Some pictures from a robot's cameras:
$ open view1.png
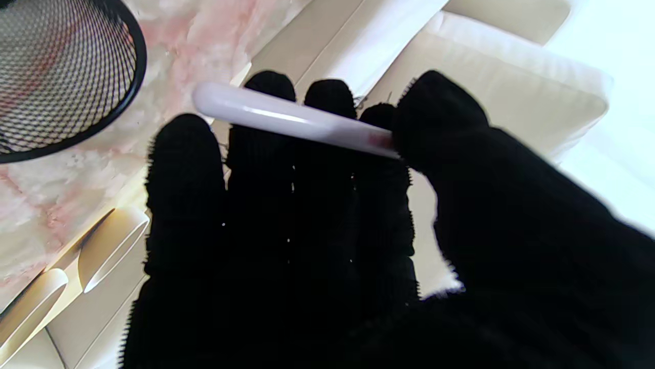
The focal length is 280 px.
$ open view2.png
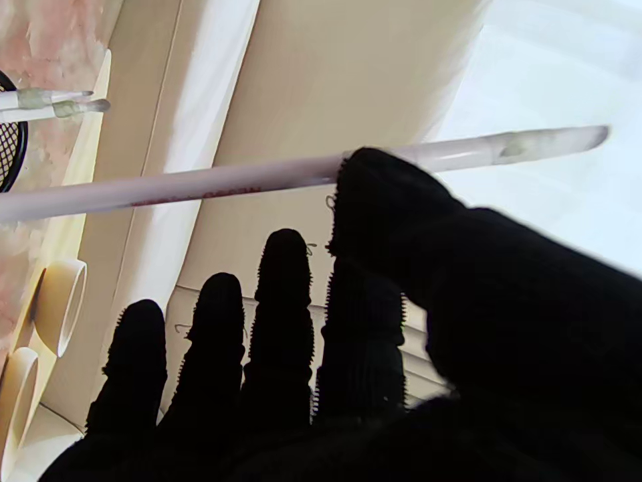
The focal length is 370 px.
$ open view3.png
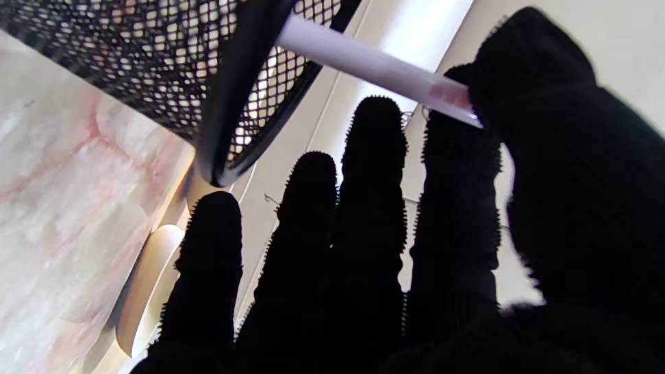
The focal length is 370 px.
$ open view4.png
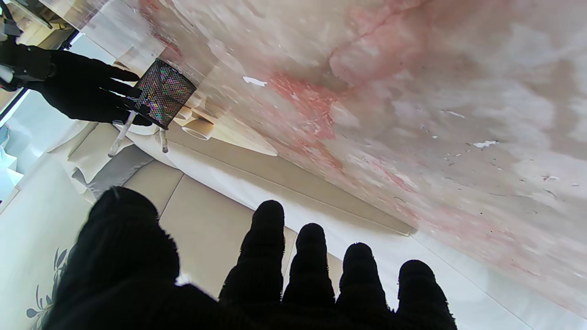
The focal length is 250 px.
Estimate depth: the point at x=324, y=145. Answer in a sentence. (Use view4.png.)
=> The distance between the camera and the point at x=324, y=145 comes out to 334 mm.
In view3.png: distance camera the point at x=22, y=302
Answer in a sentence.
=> From the lens, the point at x=22, y=302 is about 273 mm away.
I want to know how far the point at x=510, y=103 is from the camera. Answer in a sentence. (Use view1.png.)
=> The distance from the camera to the point at x=510, y=103 is 311 mm.
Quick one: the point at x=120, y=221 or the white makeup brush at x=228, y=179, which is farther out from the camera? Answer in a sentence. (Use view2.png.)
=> Between the white makeup brush at x=228, y=179 and the point at x=120, y=221, the one lying at greater depth is the point at x=120, y=221.
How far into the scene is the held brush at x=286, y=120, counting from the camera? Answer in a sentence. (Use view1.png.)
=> The scene depth at the held brush at x=286, y=120 is 85 mm.
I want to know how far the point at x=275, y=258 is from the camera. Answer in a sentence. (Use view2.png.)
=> The point at x=275, y=258 lies at roughly 125 mm from the camera.
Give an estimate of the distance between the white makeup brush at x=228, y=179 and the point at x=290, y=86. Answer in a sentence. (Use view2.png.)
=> The 3D distance between the white makeup brush at x=228, y=179 and the point at x=290, y=86 comes to 314 mm.
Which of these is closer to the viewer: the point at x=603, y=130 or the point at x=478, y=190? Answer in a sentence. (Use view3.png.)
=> Of the two, the point at x=603, y=130 and the point at x=478, y=190, the one nearest the camera is the point at x=603, y=130.
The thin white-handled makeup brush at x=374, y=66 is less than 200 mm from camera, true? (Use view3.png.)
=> Yes
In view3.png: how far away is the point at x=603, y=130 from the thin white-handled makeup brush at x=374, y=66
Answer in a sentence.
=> Measured point to point, the thin white-handled makeup brush at x=374, y=66 and the point at x=603, y=130 are 52 mm apart.
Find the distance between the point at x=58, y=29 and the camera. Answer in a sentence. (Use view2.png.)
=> The photo places the point at x=58, y=29 at a depth of 297 mm.
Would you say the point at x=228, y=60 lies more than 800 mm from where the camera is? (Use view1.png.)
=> No
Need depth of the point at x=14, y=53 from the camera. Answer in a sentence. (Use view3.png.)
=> The camera is separated from the point at x=14, y=53 by 144 mm.
